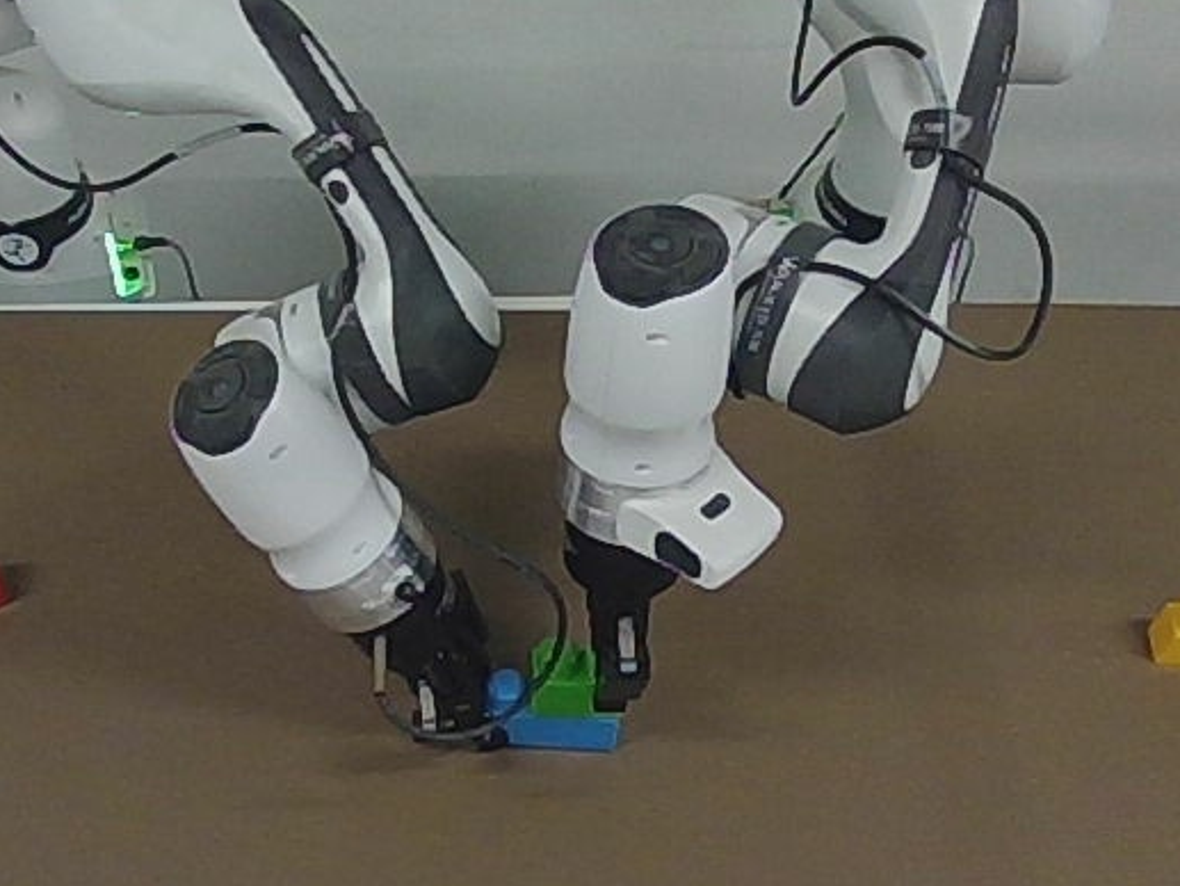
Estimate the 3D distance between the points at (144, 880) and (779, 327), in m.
0.54
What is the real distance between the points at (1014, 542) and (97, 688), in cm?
71.0
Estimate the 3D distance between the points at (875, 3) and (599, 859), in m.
0.55
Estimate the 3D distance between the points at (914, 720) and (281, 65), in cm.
62.0
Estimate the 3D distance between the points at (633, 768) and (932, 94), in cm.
47.7
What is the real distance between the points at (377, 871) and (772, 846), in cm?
26.8
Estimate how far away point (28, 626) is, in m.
1.04
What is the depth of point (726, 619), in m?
1.05
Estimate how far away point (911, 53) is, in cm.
76.2
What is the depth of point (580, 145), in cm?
188.2
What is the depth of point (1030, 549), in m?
1.10
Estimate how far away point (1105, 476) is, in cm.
113.9
